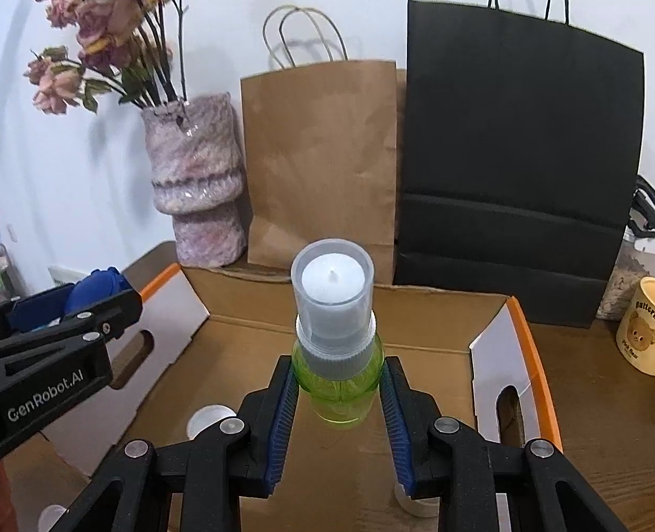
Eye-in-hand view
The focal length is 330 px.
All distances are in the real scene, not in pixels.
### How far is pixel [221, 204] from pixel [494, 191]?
About 0.335 m

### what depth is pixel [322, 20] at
About 0.327 m

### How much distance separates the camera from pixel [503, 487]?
About 0.055 m

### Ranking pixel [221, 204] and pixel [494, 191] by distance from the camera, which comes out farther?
Pixel [221, 204]

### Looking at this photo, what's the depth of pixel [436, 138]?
About 0.271 m

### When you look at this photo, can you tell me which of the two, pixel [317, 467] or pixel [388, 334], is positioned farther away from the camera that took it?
Pixel [388, 334]

